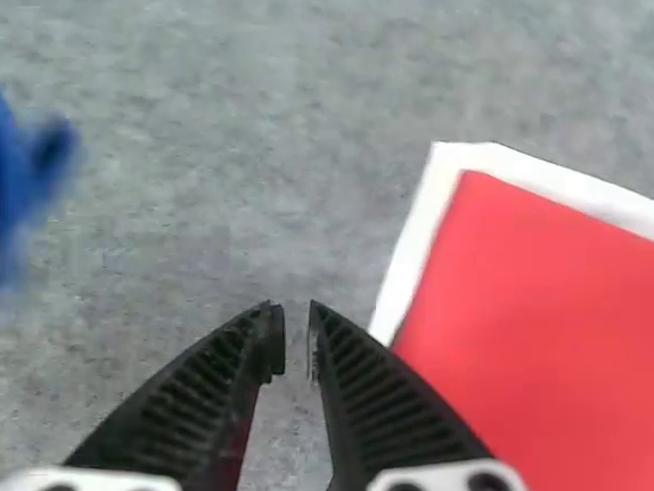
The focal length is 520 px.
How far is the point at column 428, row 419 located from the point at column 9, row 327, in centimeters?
I get 18.5 centimeters.

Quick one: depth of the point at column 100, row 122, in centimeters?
18.7 centimeters, roughly.

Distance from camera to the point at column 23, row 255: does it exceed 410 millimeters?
nope

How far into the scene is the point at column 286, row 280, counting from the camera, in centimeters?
Maybe 20.7 centimeters.

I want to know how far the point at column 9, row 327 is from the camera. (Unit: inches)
Somewhere near 8.1 inches.

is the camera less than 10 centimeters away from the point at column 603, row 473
nope

